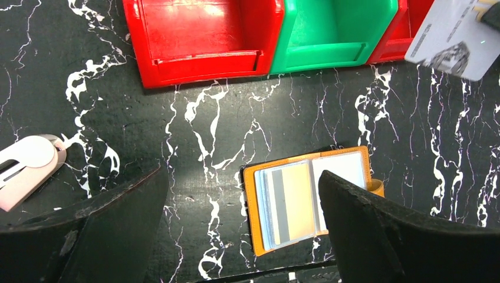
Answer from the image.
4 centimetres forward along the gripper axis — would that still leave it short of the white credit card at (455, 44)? yes
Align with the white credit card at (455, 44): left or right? right
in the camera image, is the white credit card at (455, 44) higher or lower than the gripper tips higher
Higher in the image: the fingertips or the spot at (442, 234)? the fingertips
